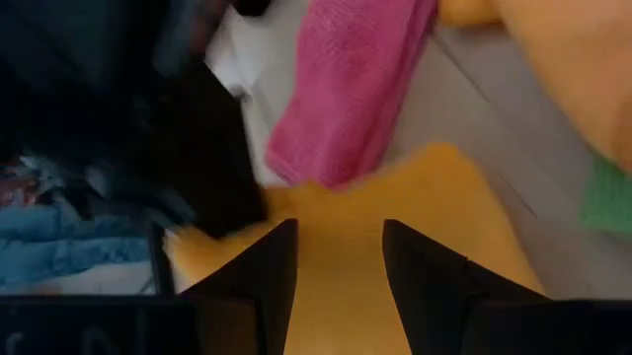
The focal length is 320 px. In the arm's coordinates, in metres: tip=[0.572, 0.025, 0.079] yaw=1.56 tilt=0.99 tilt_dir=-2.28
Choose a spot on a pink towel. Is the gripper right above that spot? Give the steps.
Pink towel: at (352, 84)
Going straight down, the gripper lands at: (451, 239)
Gap right in the image ≈ -0.034 m
Gap up in the image ≈ 0.087 m
Image right, in the arm's axes = (cos(yaw), sin(yaw)) = (cos(1.56), sin(1.56)) = (0.011, 1.000)
Image up, in the arm's axes = (-sin(yaw), cos(yaw)) = (-1.000, 0.011)
Move = gap right × image right + gap up × image up = -0.034 × (0.011, 1.000) + 0.087 × (-1.000, 0.011) = (-0.087, -0.033) m
Target = tip + move = (0.572, 0.025) + (-0.087, -0.033) = (0.485, -0.008) m
Distance to move = √((-0.087)² + (-0.033)²) = 0.093 m
Lined up (within 0.02 m)? 0.093 ≥ 0.02, so no
